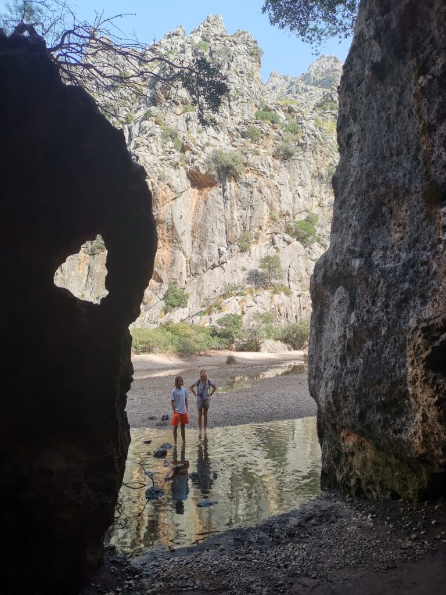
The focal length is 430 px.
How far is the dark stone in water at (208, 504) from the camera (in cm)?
704.7
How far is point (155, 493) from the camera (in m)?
7.422
